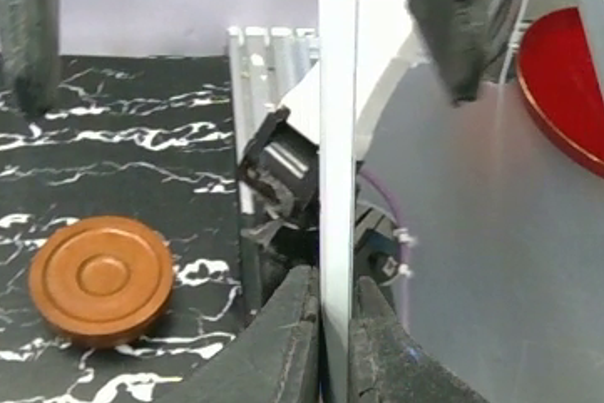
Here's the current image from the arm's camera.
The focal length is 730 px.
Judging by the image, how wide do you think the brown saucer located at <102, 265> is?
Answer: 0.110m.
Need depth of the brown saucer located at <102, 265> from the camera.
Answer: 0.581m.
